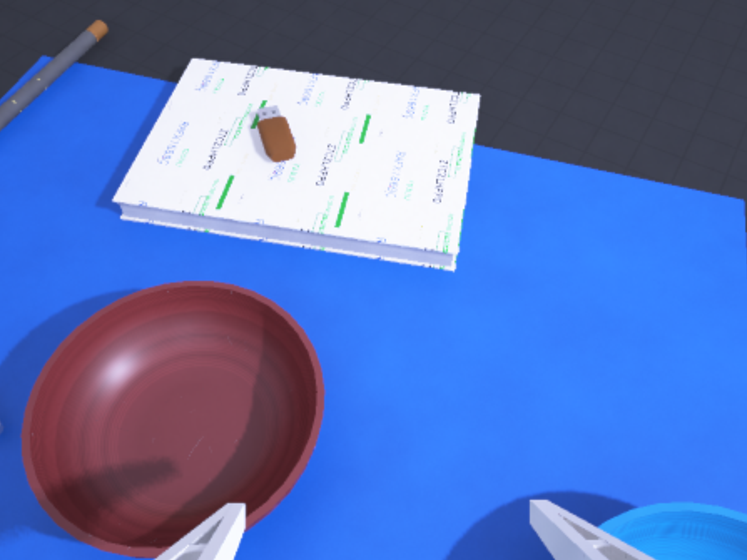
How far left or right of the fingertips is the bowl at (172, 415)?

Left 8.4 cm

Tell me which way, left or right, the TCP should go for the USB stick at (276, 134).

Left

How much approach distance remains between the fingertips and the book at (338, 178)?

20.2 cm

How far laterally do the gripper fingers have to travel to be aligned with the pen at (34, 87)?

Left 20.0 cm

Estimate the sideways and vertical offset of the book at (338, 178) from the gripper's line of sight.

Left 1.3 cm, then up 10.9 cm

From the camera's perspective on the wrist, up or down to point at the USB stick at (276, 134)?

Up

